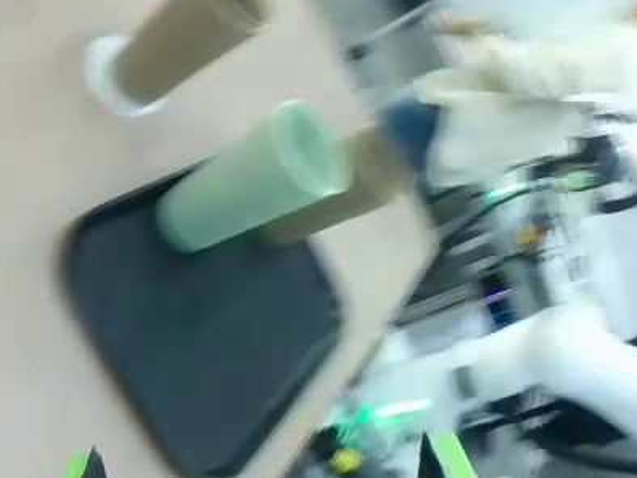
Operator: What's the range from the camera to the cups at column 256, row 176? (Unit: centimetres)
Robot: Around 46.5 cm.
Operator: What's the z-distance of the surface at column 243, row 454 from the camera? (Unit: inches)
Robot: Around 19.8 in.
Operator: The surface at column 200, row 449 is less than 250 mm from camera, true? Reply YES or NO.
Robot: NO.
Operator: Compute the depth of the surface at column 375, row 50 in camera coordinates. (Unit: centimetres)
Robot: Around 424.5 cm.
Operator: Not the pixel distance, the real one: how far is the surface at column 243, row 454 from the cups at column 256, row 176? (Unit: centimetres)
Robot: Around 25.0 cm.
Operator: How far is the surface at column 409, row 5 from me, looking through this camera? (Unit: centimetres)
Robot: Around 447.0 cm.
